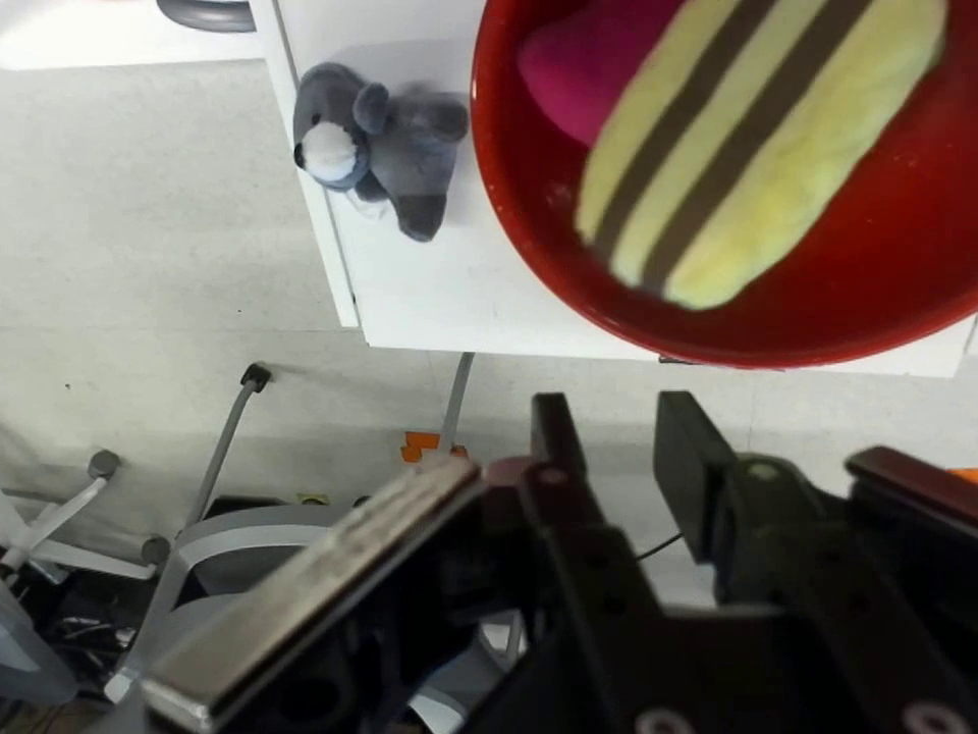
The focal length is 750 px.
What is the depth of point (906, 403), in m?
1.261
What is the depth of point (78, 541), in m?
2.236
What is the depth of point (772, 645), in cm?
9.0
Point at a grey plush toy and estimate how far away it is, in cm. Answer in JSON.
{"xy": [378, 141], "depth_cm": 23.9}
